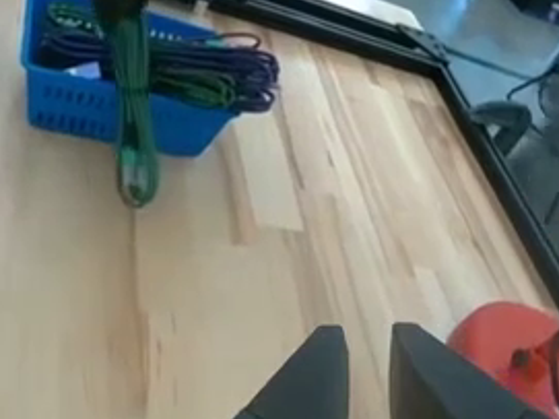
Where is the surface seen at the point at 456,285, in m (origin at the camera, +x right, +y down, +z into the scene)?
(0.150, 0.065, 0.557)

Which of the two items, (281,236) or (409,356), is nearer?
(409,356)

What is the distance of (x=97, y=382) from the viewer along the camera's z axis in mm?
362

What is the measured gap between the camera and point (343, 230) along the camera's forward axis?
1.792 ft

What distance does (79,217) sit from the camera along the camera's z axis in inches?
17.27

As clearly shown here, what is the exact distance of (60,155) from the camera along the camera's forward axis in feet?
1.546

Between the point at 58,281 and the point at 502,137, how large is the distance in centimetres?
57.9

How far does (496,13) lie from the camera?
13.764 ft

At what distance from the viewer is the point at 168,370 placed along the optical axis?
38.4 centimetres

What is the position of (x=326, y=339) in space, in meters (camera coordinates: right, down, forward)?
(0.007, 0.019, 0.095)

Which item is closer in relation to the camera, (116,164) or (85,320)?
(85,320)

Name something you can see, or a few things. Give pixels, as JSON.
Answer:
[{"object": "green cable", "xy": [133, 122]}]

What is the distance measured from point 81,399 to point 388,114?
1.567 ft

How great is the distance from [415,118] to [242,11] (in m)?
0.221

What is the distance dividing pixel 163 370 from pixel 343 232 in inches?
8.38

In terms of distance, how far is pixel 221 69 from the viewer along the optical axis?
1.570 feet

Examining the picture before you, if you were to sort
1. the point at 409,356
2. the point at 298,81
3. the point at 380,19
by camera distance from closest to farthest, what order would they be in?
the point at 409,356 < the point at 298,81 < the point at 380,19

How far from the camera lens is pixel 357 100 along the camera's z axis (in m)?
0.716
